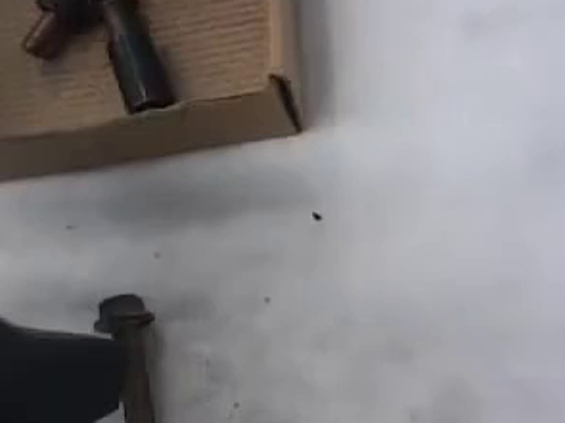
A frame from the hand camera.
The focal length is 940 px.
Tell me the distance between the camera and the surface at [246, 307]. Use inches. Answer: 13.3 in
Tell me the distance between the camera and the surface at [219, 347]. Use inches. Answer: 13.1 in
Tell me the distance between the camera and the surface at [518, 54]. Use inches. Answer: 13.7 in
